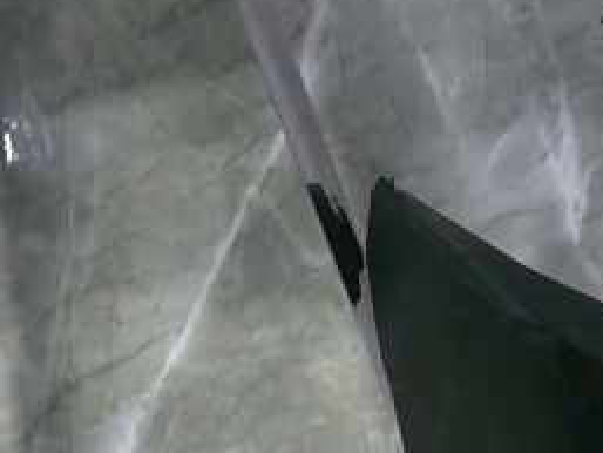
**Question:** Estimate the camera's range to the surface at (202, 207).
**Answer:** 17.2 centimeters.

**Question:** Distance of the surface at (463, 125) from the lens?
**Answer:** 17.0 centimeters.

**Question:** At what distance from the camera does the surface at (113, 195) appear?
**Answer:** 16.9 centimeters.

